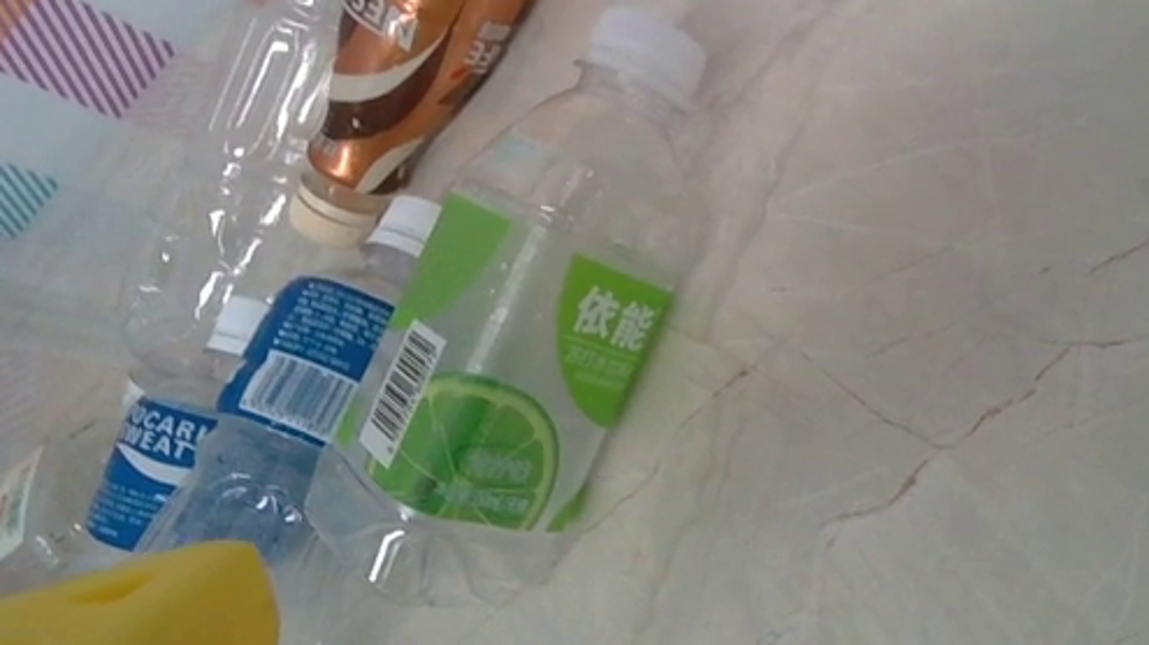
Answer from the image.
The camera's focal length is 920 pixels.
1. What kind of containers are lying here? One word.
bottles
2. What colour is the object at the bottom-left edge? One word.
yellow
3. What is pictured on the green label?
a lime slice
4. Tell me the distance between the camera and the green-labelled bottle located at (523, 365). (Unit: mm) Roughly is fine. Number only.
221
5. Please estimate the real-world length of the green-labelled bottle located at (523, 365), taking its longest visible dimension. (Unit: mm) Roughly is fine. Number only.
160
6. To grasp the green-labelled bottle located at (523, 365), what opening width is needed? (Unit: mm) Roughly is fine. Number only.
66
